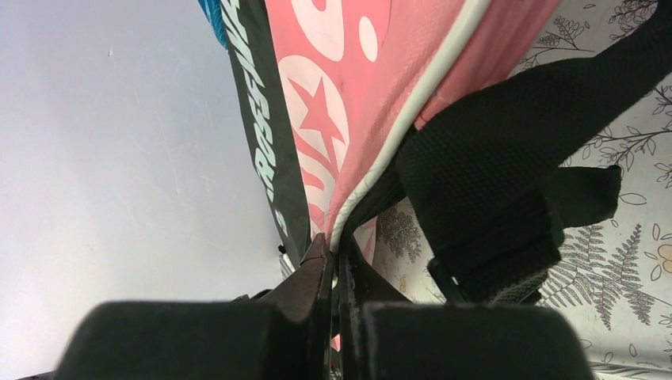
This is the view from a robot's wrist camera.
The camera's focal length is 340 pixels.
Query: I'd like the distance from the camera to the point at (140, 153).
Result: 72.8 centimetres
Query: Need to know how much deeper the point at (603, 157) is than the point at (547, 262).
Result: 7.1 centimetres
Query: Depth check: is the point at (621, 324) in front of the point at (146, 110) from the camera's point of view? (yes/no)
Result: yes
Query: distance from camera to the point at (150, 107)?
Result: 71.3 centimetres
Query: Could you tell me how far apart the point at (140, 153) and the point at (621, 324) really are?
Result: 81.0 centimetres
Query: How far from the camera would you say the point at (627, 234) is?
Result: 16.3 centimetres
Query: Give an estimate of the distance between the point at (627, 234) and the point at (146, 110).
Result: 79.5 centimetres
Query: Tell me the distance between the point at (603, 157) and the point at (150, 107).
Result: 77.7 centimetres
